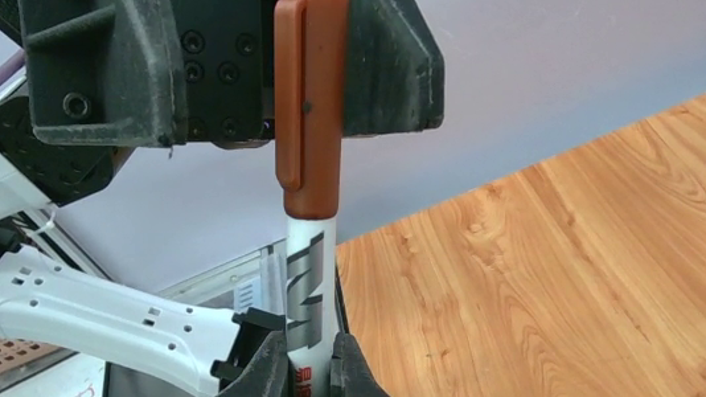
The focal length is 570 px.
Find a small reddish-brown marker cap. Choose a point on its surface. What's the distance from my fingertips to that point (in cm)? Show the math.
Where the fingertips would meet: at (315, 346), depth ≈ 14.9 cm
Small reddish-brown marker cap: at (310, 11), depth ≈ 9.3 cm
Forward = object depth - fingertip depth = 9.3 - 14.9 = -5.6 cm
Right of the fingertips ≈ 0.1 cm
Down from the fingertips ≈ -6.2 cm
Total distance = √(forward² + right² + down²) = √((-5.6)² + 0.1² + (-6.2)²) = 8.4 cm
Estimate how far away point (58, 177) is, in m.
0.287
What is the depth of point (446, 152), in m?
0.704
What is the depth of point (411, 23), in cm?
10.6
